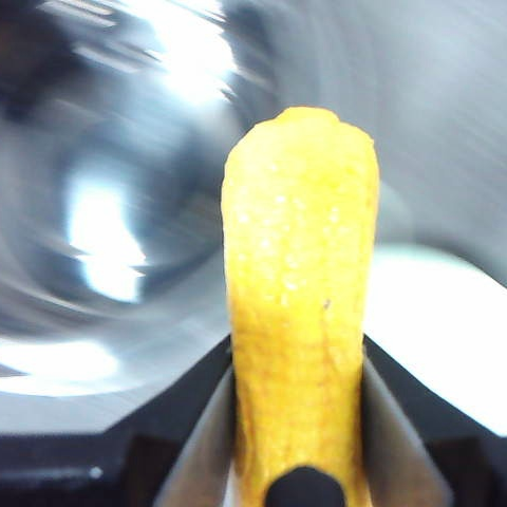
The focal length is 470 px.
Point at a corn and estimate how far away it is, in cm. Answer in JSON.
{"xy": [299, 305], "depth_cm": 10.0}
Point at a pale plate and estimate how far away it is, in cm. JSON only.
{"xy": [479, 339], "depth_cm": 34.0}
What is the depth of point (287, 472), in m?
0.100
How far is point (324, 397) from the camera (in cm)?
10.2
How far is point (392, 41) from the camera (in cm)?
35.1
